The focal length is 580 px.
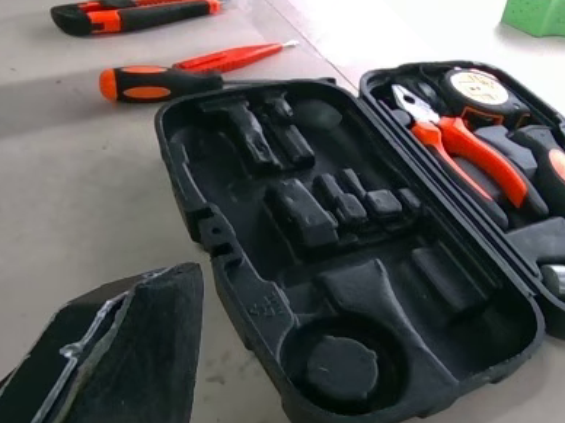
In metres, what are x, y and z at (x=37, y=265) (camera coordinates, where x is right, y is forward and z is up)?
(-0.130, 0.322, -0.029)

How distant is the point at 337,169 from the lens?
37.3cm

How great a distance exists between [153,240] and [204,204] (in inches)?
1.80

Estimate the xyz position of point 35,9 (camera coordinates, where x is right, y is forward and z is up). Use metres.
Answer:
(-0.215, 0.530, 0.178)

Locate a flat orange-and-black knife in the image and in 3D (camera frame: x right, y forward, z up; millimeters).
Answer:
[133,10], at (-122, 491, 165)

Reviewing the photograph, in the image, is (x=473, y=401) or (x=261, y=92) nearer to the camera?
(x=473, y=401)

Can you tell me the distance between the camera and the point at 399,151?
0.367m

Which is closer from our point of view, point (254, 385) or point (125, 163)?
point (254, 385)

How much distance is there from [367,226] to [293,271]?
0.055m

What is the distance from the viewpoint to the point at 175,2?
516mm

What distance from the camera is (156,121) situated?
0.358 meters

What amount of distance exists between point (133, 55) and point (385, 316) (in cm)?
31.7

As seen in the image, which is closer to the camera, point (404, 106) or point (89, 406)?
point (89, 406)

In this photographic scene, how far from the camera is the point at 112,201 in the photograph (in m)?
0.361

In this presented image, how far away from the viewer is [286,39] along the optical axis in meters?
0.528

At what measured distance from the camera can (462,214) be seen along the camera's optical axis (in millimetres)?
332

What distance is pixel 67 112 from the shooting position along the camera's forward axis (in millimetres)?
422
